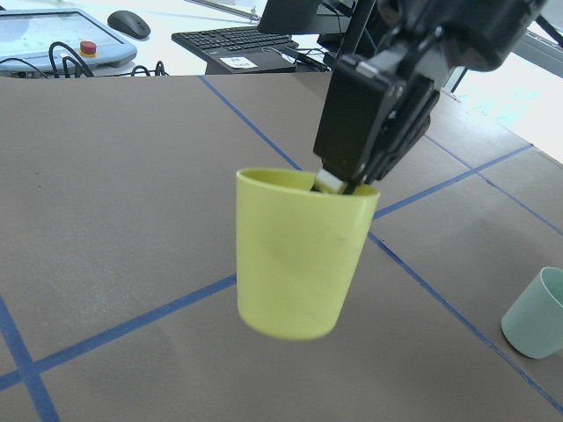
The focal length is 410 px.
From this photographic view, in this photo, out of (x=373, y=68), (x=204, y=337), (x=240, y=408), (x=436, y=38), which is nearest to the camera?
(x=373, y=68)

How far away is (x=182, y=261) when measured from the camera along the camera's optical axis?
40.4 cm

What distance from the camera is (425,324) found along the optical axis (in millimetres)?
448

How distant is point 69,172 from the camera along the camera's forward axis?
0.44 metres

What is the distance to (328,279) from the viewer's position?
0.22 metres

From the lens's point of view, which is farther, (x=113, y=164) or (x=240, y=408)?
(x=113, y=164)

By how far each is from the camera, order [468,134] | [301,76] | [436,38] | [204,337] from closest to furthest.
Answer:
1. [436,38]
2. [204,337]
3. [301,76]
4. [468,134]

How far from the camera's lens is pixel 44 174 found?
16.90 inches

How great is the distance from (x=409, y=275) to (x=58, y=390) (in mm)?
385

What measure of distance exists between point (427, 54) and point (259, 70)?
77.9 centimetres

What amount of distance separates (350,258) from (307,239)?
31 millimetres

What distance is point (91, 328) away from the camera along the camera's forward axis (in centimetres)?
32.3

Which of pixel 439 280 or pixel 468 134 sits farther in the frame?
pixel 468 134

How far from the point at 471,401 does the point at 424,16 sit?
35.8 centimetres

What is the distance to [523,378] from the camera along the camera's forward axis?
437 mm

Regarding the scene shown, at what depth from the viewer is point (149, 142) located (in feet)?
1.74

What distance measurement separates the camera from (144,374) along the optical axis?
1.017 feet

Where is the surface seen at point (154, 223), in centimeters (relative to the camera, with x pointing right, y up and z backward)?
(-13.4, -1.2, -42.9)

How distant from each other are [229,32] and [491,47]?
1078 mm

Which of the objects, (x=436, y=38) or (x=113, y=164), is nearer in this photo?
(x=436, y=38)

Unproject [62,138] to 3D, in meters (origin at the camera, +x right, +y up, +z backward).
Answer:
(-0.258, 0.088, -0.482)

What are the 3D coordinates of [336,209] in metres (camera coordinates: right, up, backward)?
(0.027, 0.001, -0.198)

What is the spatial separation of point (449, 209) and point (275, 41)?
0.79m
